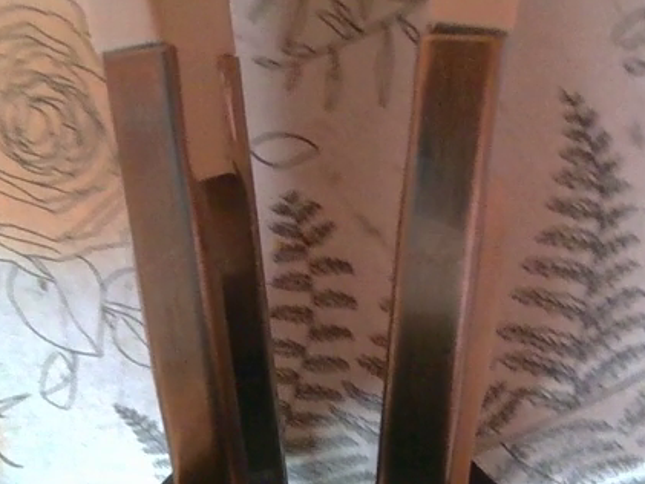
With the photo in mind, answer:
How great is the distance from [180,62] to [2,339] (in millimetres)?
58

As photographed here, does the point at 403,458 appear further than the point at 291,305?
No

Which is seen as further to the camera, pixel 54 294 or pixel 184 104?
pixel 54 294

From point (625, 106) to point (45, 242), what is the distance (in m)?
0.083

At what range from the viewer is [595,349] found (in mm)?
86

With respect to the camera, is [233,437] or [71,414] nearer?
[233,437]

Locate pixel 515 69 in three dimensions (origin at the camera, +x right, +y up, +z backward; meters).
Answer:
(0.024, 0.022, -0.077)

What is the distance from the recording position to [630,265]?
83 mm

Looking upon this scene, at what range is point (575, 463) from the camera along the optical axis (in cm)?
9.1

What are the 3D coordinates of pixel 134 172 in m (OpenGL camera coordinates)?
(-0.020, 0.007, -0.063)

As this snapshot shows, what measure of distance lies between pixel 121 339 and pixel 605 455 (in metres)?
0.077

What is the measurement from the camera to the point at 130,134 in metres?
0.063

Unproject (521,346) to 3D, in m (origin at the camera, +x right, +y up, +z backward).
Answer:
(0.029, -0.015, -0.087)

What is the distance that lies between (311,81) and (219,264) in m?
0.028

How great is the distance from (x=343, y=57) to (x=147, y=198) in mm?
32

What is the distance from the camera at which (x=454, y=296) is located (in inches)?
2.46

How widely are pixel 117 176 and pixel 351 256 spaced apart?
0.035 metres

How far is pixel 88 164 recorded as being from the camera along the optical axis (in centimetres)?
8.5

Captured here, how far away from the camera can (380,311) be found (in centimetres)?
8.7

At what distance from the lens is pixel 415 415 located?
0.066 meters

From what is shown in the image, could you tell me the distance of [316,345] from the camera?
0.089 m
